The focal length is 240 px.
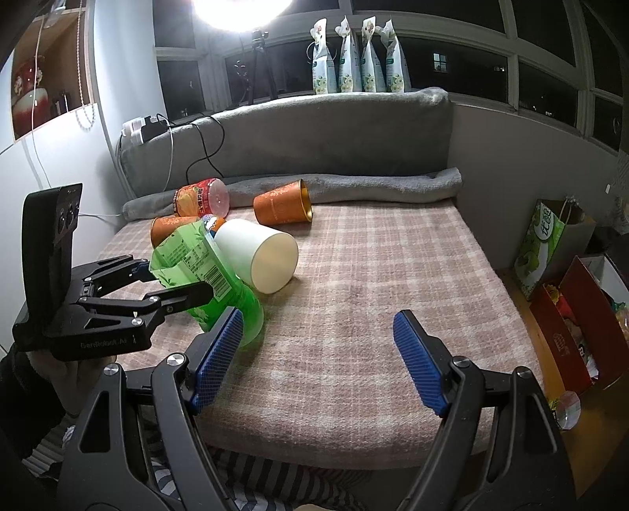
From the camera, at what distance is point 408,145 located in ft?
1.31

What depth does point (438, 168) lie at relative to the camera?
415 millimetres

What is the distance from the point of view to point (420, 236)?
12.90 inches

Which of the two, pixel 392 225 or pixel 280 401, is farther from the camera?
pixel 392 225

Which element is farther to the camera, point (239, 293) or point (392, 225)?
point (392, 225)

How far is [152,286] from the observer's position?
1.016 ft

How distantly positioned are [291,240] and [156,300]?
0.17 meters

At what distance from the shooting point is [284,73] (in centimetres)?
96.9

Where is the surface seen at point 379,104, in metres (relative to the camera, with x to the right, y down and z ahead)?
(0.112, -0.254, 0.363)

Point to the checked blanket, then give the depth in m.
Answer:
(374, 283), 0.271 m

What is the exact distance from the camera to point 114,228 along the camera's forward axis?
53.1 cm

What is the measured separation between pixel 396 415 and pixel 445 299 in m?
0.14

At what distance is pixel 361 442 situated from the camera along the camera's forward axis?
0.14m

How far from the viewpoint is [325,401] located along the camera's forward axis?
0.17m

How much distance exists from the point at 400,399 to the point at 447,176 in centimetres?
36.2

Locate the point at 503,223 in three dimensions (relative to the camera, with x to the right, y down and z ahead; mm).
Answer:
(452, -62, 455)

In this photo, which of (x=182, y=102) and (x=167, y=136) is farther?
(x=182, y=102)

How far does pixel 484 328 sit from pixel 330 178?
1.117 ft
